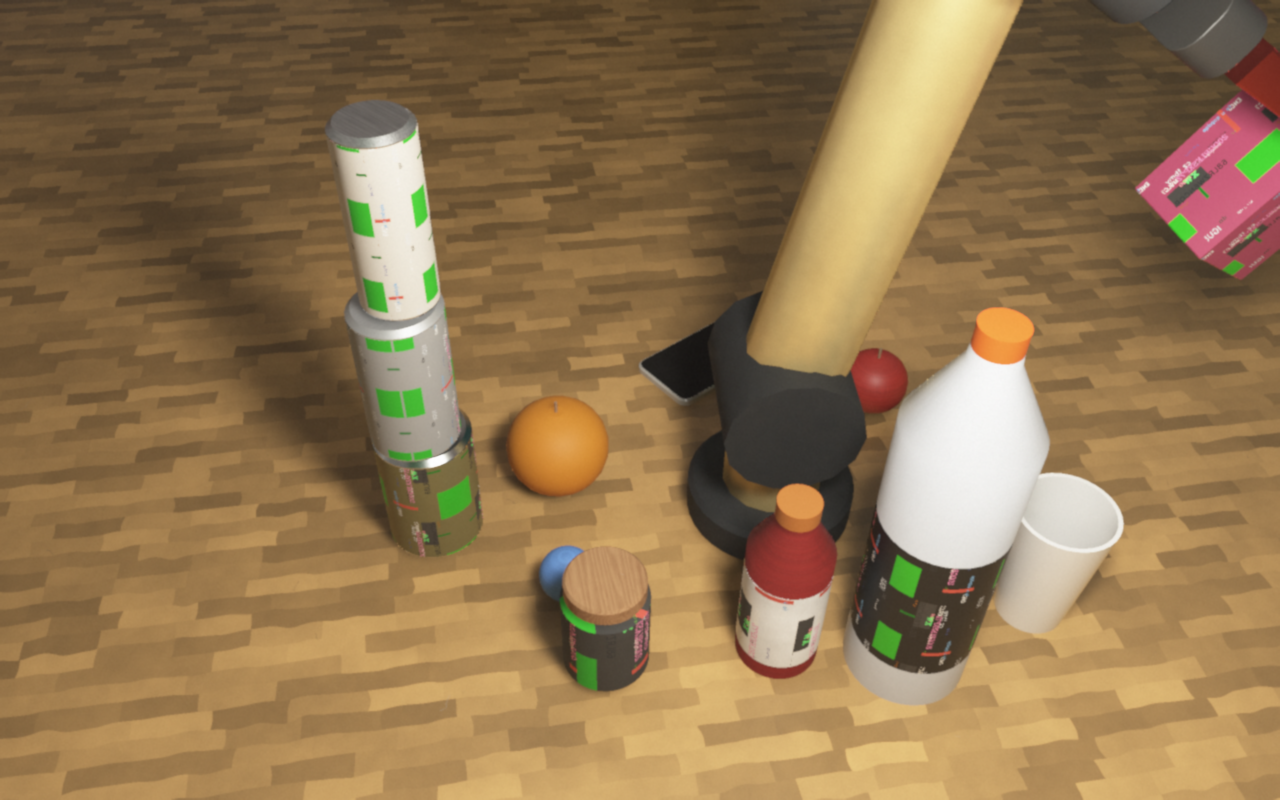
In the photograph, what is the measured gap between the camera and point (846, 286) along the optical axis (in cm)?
70.7

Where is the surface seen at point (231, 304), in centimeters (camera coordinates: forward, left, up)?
(109.4, 41.0, 9.6)

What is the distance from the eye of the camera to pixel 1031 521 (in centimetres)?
81.3

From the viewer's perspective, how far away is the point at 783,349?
75.3 centimetres

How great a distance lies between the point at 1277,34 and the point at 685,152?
947mm

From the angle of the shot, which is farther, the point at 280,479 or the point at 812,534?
the point at 280,479

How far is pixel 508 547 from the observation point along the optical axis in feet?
2.859

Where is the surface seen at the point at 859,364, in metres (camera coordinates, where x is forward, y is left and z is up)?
(0.963, -0.194, 0.031)

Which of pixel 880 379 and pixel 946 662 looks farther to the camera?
pixel 880 379

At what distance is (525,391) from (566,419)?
0.480 feet

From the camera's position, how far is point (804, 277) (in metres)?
0.716

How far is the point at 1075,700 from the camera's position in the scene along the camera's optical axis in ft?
2.549

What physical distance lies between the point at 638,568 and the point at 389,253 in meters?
0.264

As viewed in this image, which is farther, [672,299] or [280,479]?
[672,299]

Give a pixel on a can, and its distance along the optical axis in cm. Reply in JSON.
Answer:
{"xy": [434, 498], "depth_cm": 81.2}

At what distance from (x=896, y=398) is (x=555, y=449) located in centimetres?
31.3

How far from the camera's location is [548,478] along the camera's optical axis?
34.13 inches

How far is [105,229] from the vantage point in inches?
46.71
